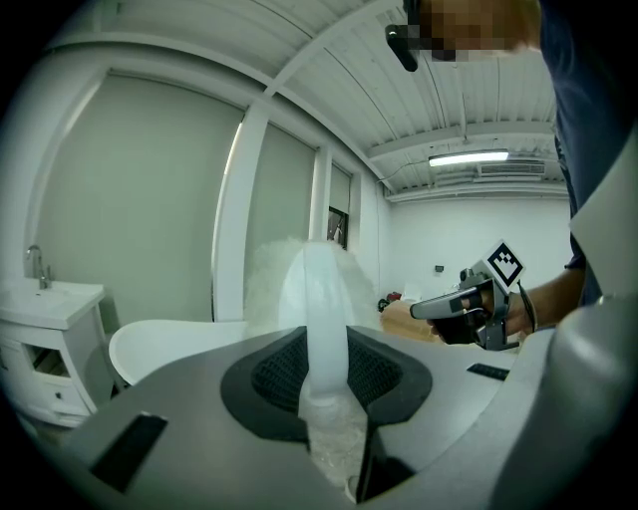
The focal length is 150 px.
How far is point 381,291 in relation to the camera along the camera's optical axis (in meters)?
2.987

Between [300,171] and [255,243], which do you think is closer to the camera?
[255,243]

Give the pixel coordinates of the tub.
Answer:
[160,343]

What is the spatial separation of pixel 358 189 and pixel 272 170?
1.444 m

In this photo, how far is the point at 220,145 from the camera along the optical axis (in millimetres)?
940

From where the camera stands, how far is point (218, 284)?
93.4cm

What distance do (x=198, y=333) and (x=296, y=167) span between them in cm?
176.1

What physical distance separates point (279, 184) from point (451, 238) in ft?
10.574

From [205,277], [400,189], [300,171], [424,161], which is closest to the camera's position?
[205,277]

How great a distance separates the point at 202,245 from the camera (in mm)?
947

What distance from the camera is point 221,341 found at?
83.9cm

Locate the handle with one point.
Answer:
(326, 328)

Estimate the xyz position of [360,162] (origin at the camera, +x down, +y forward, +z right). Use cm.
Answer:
(-152.8, 221.0, 65.0)

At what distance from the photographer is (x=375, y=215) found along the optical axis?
2632 mm

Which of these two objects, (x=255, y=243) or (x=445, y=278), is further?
(x=445, y=278)

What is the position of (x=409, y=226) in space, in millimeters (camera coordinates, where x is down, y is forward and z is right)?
(-637, 3001, 1936)

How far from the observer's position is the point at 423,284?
2.732m

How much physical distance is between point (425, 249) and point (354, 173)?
208.5 centimetres

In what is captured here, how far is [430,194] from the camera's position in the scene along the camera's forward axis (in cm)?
246.7
